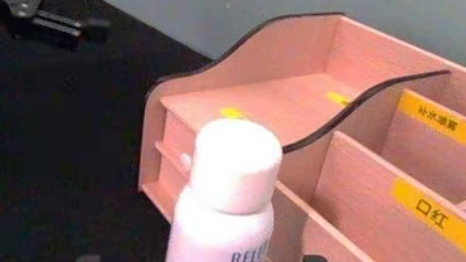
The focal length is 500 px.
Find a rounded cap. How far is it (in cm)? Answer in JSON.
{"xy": [238, 154], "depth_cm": 19.1}
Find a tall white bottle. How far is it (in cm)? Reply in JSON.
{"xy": [222, 227], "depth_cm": 19.7}
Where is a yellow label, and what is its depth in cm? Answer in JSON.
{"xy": [421, 204], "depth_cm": 25.9}
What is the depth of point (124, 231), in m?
0.357
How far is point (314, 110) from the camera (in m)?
0.378
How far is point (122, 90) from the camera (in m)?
0.561
